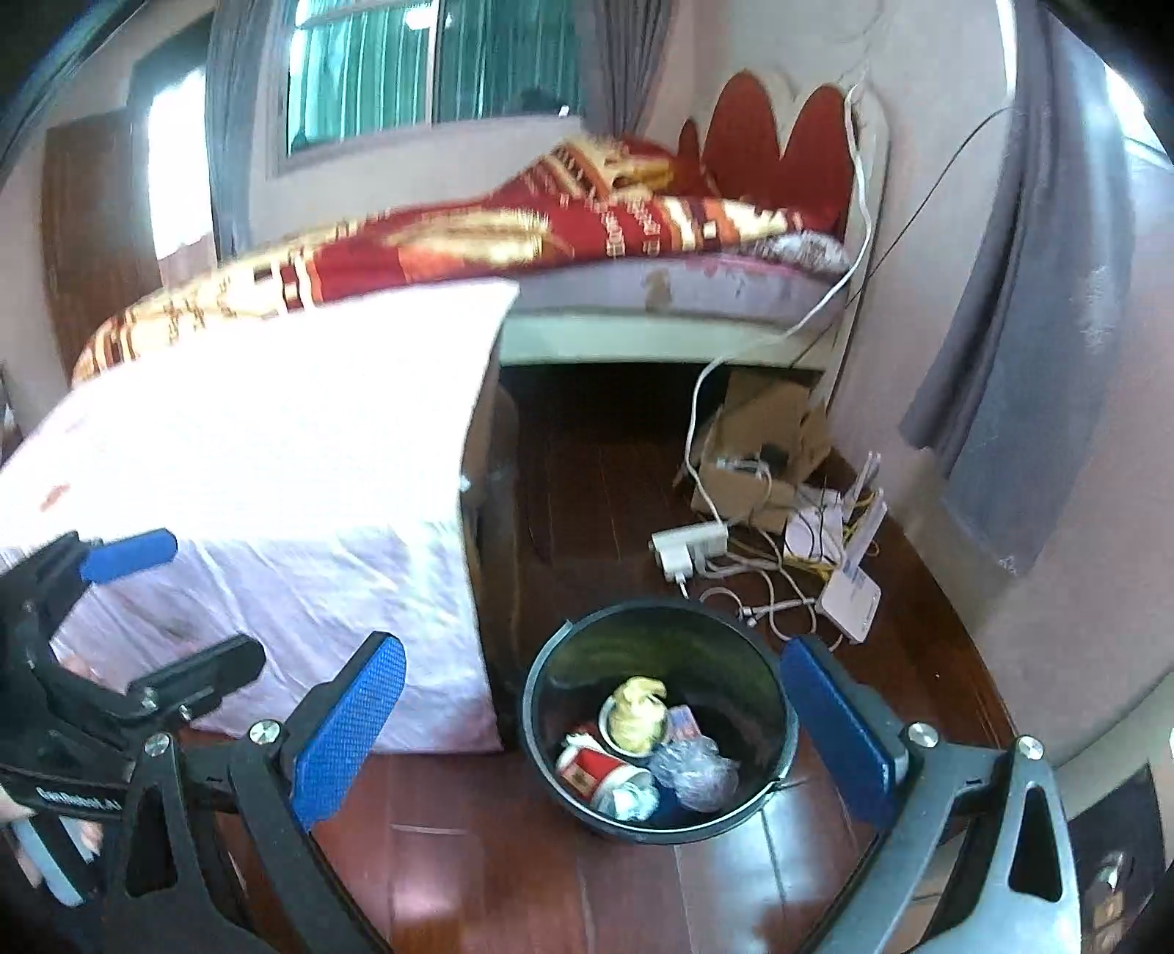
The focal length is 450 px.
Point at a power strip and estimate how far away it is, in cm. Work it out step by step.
Pixel: (690, 547)
Edge pixels: (687, 526), (697, 571)
Size in pixels = √((697 − 687)² + (571 − 526)²) = 46 px
Real size ≈ 8.2 cm
Distance = focal length × real size / size in pixels = 450 × 8.2 / 46 = 80.2 cm
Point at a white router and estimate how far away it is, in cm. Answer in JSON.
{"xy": [852, 595], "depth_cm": 68.9}
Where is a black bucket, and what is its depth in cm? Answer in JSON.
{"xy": [661, 632], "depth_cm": 46.1}
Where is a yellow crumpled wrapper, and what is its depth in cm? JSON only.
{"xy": [635, 709], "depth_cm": 47.1}
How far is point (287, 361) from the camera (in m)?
0.428
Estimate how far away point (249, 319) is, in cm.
61.3
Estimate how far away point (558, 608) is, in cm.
71.8
